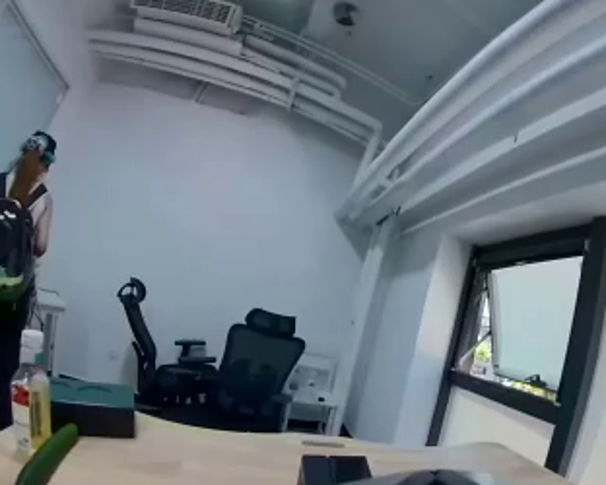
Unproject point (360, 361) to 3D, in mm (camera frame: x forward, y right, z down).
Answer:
(2307, 433, 987)

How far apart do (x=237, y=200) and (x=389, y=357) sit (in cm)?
180.2

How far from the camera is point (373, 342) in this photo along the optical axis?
2265 millimetres

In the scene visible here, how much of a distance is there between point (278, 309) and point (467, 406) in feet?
5.645

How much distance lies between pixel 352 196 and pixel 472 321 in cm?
126.4

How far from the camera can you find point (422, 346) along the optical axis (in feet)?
5.072

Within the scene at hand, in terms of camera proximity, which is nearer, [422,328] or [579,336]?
[579,336]

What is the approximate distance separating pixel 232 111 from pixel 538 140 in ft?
8.366

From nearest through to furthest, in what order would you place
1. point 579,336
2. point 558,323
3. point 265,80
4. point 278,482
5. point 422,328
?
point 278,482 → point 579,336 → point 558,323 → point 422,328 → point 265,80

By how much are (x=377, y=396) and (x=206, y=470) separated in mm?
1663

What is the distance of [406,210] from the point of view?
2204 millimetres

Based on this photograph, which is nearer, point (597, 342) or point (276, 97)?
point (597, 342)

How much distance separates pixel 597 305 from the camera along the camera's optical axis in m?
0.713

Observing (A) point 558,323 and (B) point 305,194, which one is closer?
(A) point 558,323

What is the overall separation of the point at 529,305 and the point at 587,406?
0.744 meters

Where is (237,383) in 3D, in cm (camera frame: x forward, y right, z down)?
(172.9, -43.8, 81.1)

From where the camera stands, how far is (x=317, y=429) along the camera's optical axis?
2.224 metres

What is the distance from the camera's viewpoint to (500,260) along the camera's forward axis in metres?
1.426

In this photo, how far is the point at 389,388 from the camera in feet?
5.611

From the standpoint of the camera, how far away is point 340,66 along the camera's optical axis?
8.629 feet

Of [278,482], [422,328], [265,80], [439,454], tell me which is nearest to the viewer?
[278,482]

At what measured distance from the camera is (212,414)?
1.553 metres

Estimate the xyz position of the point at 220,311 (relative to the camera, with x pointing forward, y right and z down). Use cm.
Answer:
(250.8, -69.1, 53.3)
